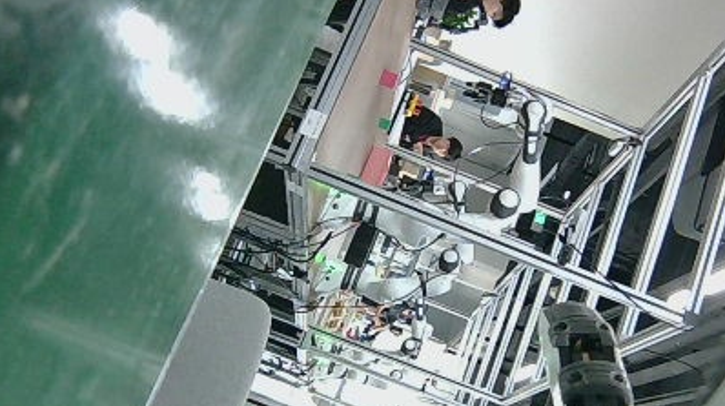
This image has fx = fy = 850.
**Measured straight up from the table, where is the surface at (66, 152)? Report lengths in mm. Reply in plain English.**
It's 0mm up.

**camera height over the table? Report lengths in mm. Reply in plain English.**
The camera is at 64mm.

